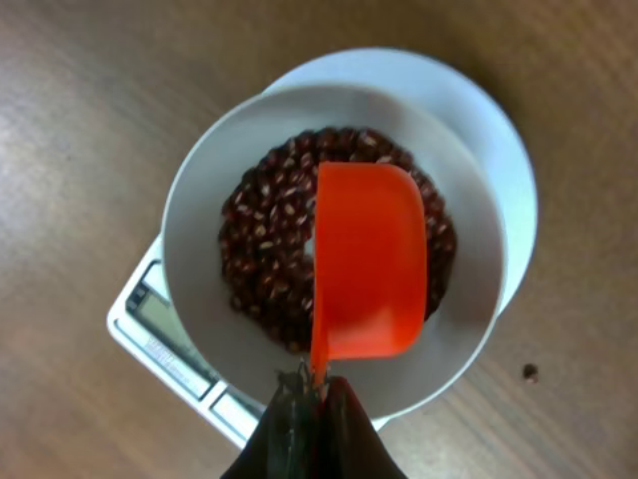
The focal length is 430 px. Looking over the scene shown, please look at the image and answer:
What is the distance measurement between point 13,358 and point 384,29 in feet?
0.998

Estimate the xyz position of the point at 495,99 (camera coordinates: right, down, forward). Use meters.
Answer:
(0.086, -0.068, 0.208)

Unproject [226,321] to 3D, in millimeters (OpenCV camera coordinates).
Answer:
(-38, 33, 177)

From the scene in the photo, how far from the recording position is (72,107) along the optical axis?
0.810 ft

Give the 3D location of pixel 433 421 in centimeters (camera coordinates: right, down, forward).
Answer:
(6.4, 10.1, 24.0)

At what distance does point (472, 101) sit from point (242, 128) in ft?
0.306

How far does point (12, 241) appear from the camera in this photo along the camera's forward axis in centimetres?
26.8

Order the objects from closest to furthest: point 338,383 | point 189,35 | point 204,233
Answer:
point 338,383 → point 204,233 → point 189,35

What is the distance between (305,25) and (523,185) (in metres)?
0.132

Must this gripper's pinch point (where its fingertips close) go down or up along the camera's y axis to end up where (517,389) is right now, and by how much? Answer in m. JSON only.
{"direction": "down", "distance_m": 0.045}

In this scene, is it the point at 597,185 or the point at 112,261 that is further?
the point at 112,261

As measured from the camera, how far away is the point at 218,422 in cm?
24.6

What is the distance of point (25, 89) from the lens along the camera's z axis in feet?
0.821

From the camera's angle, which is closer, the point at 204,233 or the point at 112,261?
the point at 204,233

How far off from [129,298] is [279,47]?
15.8 cm

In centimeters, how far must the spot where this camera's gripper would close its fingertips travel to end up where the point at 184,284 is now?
9.0

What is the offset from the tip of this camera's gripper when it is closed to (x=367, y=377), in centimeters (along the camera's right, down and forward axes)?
(1.9, 2.0, 7.6)

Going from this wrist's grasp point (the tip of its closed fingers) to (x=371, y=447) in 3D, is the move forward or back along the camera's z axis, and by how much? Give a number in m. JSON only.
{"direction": "back", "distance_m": 0.032}

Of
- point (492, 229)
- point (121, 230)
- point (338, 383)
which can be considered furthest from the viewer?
point (121, 230)

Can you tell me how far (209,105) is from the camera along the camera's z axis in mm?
233

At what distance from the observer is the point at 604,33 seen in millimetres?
196

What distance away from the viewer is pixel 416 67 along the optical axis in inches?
6.94

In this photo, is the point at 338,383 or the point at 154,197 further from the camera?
the point at 154,197

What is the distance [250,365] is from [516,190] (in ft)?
0.424

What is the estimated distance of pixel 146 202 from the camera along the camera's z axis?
248mm

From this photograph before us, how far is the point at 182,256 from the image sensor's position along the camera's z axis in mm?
167

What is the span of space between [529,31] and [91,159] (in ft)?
0.796
